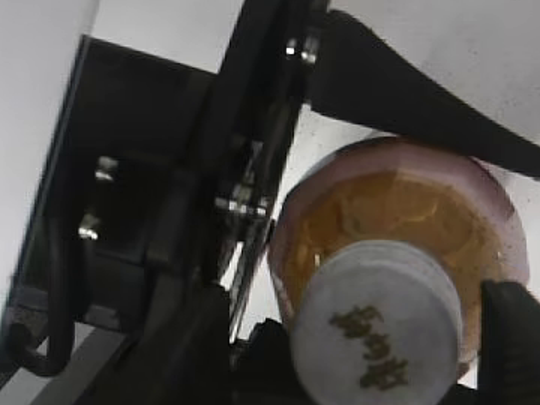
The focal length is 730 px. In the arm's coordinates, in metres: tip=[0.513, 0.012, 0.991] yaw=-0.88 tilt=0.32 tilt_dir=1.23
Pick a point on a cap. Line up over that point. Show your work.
Cap: pixel (375, 351)
Spot straight below the gripper: (356, 343)
Gap right in the image ≈ 0.003 m
Gap up in the image ≈ 0.001 m
Image right, in the arm's axes = (cos(yaw), sin(yaw)) = (cos(-0.88), sin(-0.88)) = (0.637, -0.771)
Image up, in the arm's axes = (-sin(yaw), cos(yaw)) = (0.771, 0.637)
Move = gap right × image right + gap up × image up = 0.003 × (0.637, -0.771) + 0.001 × (0.771, 0.637) = (0.003, -0.002) m
Target = tip + move = (0.513, 0.012) + (0.003, -0.002) = (0.516, 0.010) m
Length of the move = √(0.003² + (-0.002)²) = 0.004 m
Already lined up (within 0.02 m)? 0.004 < 0.02, so yes
